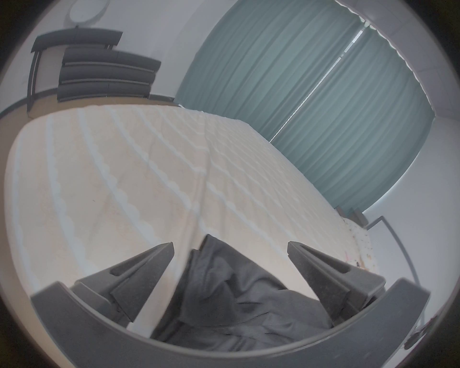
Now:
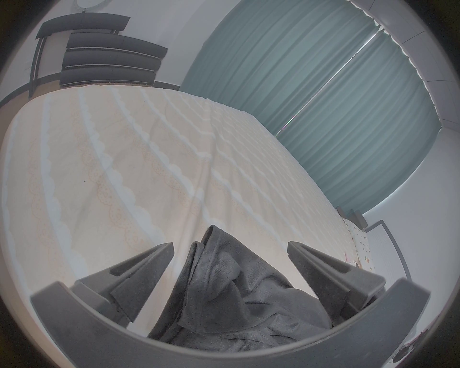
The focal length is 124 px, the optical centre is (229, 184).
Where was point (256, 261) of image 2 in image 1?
[249, 264]
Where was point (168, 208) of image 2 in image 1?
[168, 221]
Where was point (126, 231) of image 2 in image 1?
[133, 242]
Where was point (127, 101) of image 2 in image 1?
[125, 122]
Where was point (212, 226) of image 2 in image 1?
[207, 235]
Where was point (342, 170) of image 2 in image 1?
[339, 170]
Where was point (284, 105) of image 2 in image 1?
[277, 110]
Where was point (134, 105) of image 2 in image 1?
[132, 125]
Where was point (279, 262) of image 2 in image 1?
[272, 265]
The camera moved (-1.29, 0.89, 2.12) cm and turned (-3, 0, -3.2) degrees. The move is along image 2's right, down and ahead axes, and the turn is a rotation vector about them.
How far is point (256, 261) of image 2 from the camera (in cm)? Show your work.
In image 1: (249, 264)
Lens distortion: too large to triangulate
Depth by eye ≈ 15.3 cm
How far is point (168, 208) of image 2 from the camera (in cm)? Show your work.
In image 1: (168, 221)
Lens distortion: too large to triangulate
Depth by eye ≈ 13.4 cm
